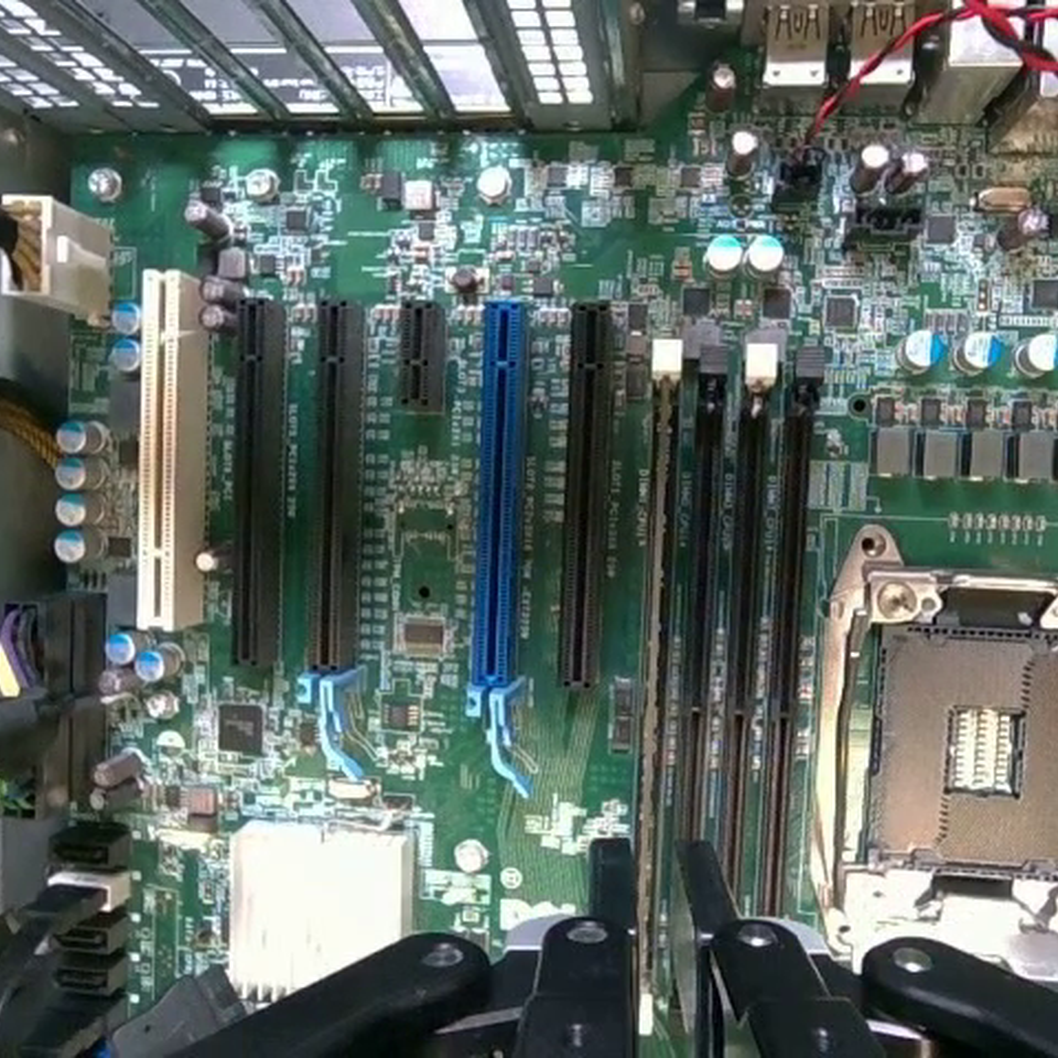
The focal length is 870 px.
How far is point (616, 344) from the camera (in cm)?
21.0
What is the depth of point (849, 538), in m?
0.21
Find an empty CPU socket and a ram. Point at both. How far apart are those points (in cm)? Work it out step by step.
Empty CPU socket: at (984, 730), depth ≈ 20.3 cm
Ram: at (657, 664), depth ≈ 21.0 cm
Gap in the image plane ≈ 7.8 cm
Depth gap = 21.0 − 20.3 = 0.7 cm
Total distance = √(gap in the image plane² + depth gap²) = √(7.8² + 0.7²) = 7.8 cm
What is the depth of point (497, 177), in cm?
20.9
